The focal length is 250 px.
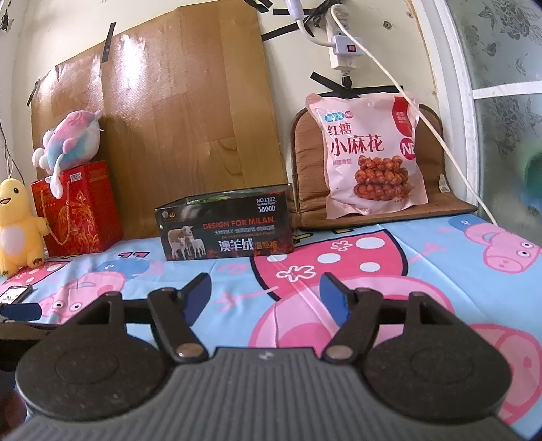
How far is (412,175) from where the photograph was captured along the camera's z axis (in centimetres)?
40.2

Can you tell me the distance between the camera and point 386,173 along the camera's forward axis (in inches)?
15.53

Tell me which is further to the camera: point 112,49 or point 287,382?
point 112,49

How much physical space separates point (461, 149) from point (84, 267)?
824 mm

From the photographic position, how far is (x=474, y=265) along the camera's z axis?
0.648 feet

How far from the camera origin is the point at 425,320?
0.235 ft

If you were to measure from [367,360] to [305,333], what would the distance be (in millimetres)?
135

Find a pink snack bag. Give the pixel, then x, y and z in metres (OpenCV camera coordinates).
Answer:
[371,156], at (0.181, -0.104, 0.392)

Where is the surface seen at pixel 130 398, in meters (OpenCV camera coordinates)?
(-0.027, 0.037, 0.037)

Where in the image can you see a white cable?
(426, 122)

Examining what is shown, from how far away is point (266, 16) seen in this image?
42.8 cm

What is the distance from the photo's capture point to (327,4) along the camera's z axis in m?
0.37

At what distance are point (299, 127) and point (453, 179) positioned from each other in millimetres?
392

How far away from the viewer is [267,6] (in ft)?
1.38

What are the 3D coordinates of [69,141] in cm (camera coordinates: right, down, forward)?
(-39.1, -15.4, 37.9)

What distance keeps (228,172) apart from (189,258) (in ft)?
0.74

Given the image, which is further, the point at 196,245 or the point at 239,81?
the point at 239,81

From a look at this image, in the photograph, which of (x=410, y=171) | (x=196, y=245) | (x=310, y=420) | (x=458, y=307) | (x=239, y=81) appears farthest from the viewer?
(x=239, y=81)

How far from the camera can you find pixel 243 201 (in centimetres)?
32.1
